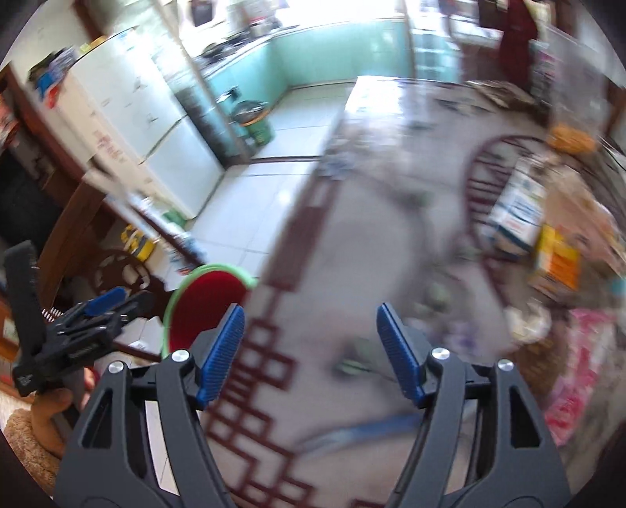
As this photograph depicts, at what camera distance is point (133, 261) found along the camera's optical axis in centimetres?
50.1

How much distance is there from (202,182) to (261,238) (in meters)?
0.74

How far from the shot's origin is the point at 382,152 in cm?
35.3

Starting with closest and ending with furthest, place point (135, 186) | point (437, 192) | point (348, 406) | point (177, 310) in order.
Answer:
1. point (348, 406)
2. point (437, 192)
3. point (177, 310)
4. point (135, 186)

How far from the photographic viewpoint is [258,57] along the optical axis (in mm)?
1807

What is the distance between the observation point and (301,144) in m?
1.71

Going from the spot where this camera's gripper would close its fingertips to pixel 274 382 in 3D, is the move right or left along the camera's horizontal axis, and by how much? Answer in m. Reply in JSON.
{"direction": "left", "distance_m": 0.040}

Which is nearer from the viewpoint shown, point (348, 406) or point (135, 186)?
point (348, 406)

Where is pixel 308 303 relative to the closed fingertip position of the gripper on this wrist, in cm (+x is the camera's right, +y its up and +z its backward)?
(-0.4, -2.8, -13.0)

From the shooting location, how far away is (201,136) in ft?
5.01

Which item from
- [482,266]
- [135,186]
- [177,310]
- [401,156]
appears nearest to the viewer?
[482,266]

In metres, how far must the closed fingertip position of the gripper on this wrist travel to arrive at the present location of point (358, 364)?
0.12

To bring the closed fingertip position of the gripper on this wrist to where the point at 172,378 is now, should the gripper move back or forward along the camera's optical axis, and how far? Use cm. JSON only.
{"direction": "back", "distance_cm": 7.0}

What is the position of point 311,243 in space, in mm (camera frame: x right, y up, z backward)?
(-1, 2, -300)

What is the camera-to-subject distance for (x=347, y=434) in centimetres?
17.5

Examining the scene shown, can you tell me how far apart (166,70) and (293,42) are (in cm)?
144.8

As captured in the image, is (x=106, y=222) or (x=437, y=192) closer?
(x=437, y=192)

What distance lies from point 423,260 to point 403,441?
193 millimetres

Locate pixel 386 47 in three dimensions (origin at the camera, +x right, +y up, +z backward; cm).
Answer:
(71.7, 189.9, -165.0)

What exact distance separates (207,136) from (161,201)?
2.063ft

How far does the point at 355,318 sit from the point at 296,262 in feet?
0.33

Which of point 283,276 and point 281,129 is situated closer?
point 283,276

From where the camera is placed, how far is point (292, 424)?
19.2 centimetres

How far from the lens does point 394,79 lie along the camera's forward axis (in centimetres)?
49.4

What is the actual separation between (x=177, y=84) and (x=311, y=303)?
5.940ft

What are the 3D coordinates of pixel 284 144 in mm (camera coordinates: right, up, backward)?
(-215, 798, -1785)

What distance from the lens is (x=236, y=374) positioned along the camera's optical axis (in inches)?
9.28
